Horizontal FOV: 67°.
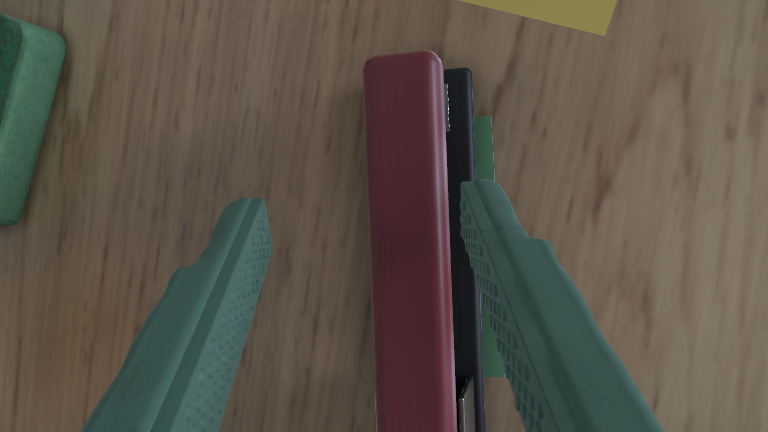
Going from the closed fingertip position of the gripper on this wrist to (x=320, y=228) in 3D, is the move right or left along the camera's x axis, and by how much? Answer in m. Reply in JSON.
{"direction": "left", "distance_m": 0.021}

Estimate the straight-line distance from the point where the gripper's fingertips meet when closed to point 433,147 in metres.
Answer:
0.034

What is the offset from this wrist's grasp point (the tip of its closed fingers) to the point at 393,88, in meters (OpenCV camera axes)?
(0.009, -0.040, 0.017)

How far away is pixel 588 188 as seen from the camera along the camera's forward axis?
0.706 ft

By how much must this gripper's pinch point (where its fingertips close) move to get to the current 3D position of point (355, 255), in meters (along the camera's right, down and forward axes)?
(-0.006, 0.016, 0.071)

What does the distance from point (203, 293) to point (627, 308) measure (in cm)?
15.7

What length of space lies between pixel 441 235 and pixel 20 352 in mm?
225

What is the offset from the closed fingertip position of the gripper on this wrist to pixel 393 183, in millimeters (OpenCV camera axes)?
(9, -10, 18)

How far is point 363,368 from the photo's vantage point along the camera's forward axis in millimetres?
239

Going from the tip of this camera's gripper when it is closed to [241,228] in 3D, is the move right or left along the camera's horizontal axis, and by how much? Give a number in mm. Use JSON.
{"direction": "left", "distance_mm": 30}

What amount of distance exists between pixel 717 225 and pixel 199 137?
0.679ft

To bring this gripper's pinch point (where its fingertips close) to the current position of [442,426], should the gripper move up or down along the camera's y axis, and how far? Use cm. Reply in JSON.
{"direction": "down", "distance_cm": 6.6}

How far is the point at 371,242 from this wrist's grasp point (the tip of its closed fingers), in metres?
0.024

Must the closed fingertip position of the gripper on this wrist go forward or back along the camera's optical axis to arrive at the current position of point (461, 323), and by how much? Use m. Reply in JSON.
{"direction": "forward", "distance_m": 0.054}

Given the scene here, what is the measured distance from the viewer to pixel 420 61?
0.183 m

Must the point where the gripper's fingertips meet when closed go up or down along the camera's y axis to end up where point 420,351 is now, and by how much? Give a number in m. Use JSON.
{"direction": "down", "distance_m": 0.043}

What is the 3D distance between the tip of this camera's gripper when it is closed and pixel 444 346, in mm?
51

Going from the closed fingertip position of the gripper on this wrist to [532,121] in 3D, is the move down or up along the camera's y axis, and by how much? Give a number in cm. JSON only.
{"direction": "up", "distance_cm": 3.5}

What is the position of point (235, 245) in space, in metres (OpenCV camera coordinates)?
(-0.035, 0.007, 0.139)

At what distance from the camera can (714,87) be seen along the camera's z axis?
0.204 m
